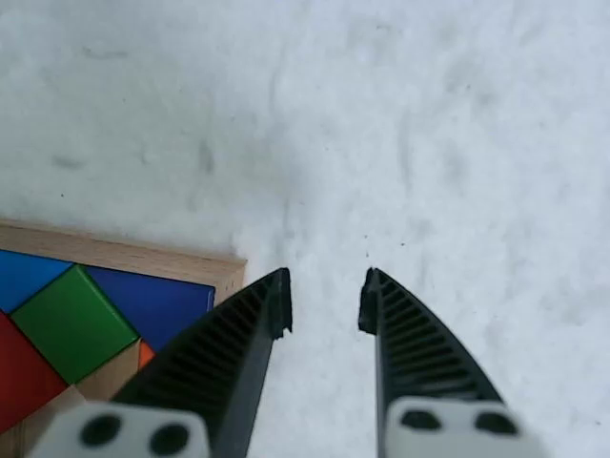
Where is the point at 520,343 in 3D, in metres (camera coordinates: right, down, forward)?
(0.084, 0.046, 0.175)

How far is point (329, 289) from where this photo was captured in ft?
0.560

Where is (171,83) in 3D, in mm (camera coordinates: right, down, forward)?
(-52, -53, 157)

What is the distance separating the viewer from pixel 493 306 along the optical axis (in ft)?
0.566

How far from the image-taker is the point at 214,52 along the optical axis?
0.508 feet

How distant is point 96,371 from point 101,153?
0.274 ft

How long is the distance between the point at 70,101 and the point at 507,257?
175 mm

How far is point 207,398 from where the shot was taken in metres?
0.085

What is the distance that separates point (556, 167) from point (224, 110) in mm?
126

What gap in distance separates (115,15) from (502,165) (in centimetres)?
15.1

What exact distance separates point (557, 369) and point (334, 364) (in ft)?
0.300

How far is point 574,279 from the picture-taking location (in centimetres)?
17.1

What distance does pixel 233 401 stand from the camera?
8.7 centimetres

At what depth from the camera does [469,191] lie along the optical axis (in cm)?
16.5

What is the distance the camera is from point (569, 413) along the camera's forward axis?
18.0 cm

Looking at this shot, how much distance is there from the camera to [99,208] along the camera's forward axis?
0.537ft

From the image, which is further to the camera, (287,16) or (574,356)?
(574,356)

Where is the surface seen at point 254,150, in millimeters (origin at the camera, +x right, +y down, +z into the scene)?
(-22, -30, 161)

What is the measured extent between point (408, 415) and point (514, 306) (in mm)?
115
